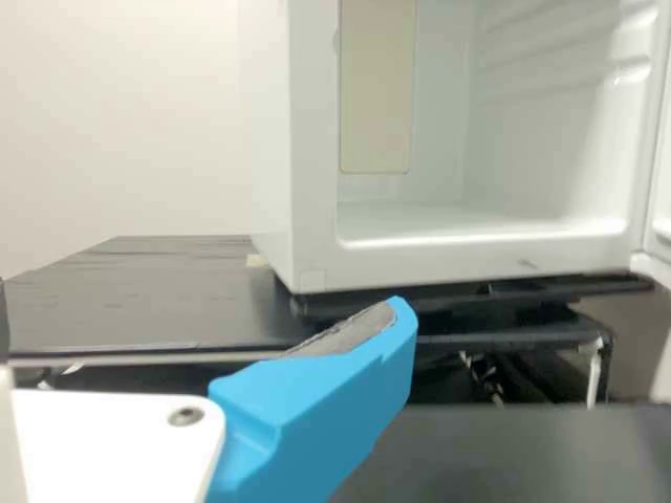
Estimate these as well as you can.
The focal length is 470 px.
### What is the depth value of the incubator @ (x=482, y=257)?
39.4 cm

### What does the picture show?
A blue gripper finger is in front of an open, empty white appliance standing on a dark table.

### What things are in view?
White appliance, dark table, blue gripper finger, white plate with a screw, cables

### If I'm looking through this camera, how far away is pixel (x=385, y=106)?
61.3 cm

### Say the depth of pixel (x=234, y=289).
55.3 cm

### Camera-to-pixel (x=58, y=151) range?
94.7 cm

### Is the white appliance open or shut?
Open

